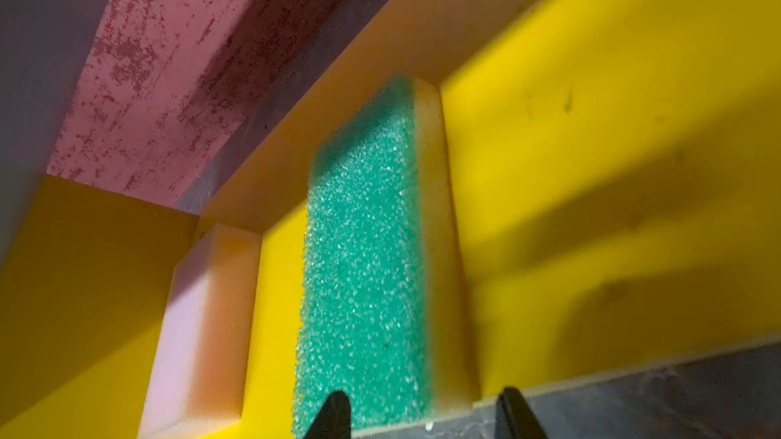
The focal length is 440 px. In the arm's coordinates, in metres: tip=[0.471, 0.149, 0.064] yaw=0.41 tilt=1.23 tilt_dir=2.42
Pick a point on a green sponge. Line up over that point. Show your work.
Green sponge: pixel (383, 332)
Going straight down, the gripper lands at: (516, 419)
Error right in the image ≈ -0.030 m
Error up in the image ≈ 0.023 m
Image right, in the arm's axes = (cos(yaw), sin(yaw)) = (cos(0.41), sin(0.41)) = (0.917, 0.399)
Image up, in the arm's axes = (-sin(yaw), cos(yaw)) = (-0.399, 0.917)
Move = error right · image right + error up · image up = -0.030 · (0.917, 0.399) + 0.023 · (-0.399, 0.917) = (-0.037, 0.009) m
New position = tip + move = (0.471, 0.149) + (-0.037, 0.009) = (0.434, 0.158) m
Distance to move = √((-0.037)² + 0.009²) = 0.038 m
Already lined up (within 0.02 m)? 0.038 ≥ 0.02, so no
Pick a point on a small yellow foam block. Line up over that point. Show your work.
Small yellow foam block: pixel (193, 403)
Going straight down, the gripper lands at: (516, 419)
Error right in the image ≈ -0.170 m
Error up in the image ≈ 0.014 m
Image right, in the arm's axes = (cos(yaw), sin(yaw)) = (cos(0.41), sin(0.41)) = (0.917, 0.399)
Image up, in the arm's axes = (-sin(yaw), cos(yaw)) = (-0.399, 0.917)
Move = error right · image right + error up · image up = -0.170 · (0.917, 0.399) + 0.014 · (-0.399, 0.917) = (-0.161, -0.055) m
New position = tip + move = (0.471, 0.149) + (-0.161, -0.055) = (0.310, 0.094) m
Distance to move = √((-0.161)² + (-0.055)²) = 0.170 m
Already lined up (within 0.02 m)? 0.170 ≥ 0.02, so no
